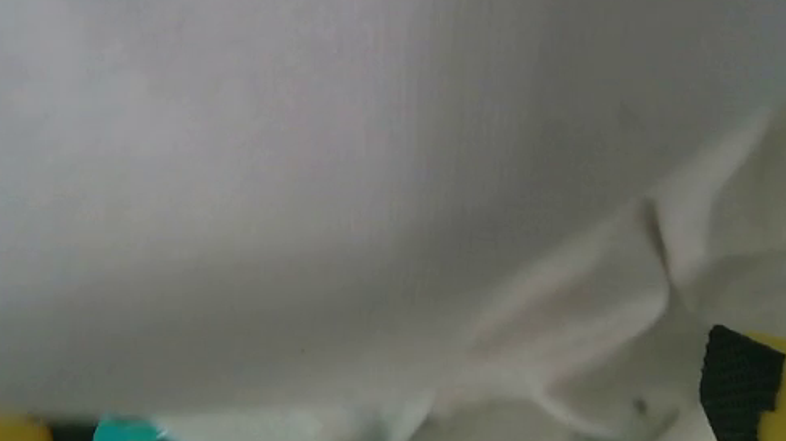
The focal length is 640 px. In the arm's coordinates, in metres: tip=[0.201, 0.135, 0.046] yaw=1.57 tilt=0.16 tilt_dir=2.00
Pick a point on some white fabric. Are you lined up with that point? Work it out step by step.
White fabric: pixel (314, 74)
Spot straight below the gripper: (377, 266)
Gap right in the image ≈ -0.009 m
Gap up in the image ≈ 0.037 m
Image right, in the arm's axes = (cos(yaw), sin(yaw)) = (cos(1.57), sin(1.57)) = (0.001, 1.000)
Image up, in the arm's axes = (-sin(yaw), cos(yaw)) = (-1.000, 0.001)
Move = gap right × image right + gap up × image up = -0.009 × (0.001, 1.000) + 0.037 × (-1.000, 0.001) = (-0.037, -0.009) m
Goal = tip + move = (0.201, 0.135) + (-0.037, -0.009) = (0.164, 0.126) m
Length of the move = √((-0.037)² + (-0.009)²) = 0.038 m
Lined up (within 0.02 m)? 0.038 ≥ 0.02, so no
